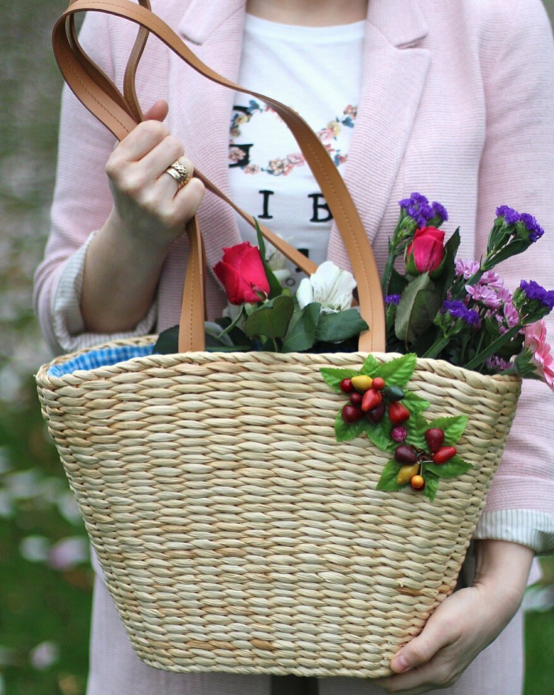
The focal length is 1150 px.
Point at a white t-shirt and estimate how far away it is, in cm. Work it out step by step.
Position in the image: (270, 141)
Edge pixels: (289, 285), (306, 27)
Span in the image = sqrt((306 - 289)^2 + (285 - 27)^2) = 259 px
Real span ≈ 25.0 cm
Distance from the camera = focal length * real span / span in the image = 1150 * 25.0 / 259 = 111.0 cm
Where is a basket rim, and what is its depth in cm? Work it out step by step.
Position in the image: (244, 358)
Edge pixels: (42, 365), (518, 379)
Span in the image = sqrt((518 - 42)^2 + (379 - 365)^2) = 476 px
Real span ≈ 37.5 cm
Distance from the camera = focal length * real span / span in the image = 1150 * 37.5 / 476 = 90.6 cm
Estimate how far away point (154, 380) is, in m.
0.901
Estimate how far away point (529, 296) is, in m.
0.896
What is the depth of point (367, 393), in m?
0.886
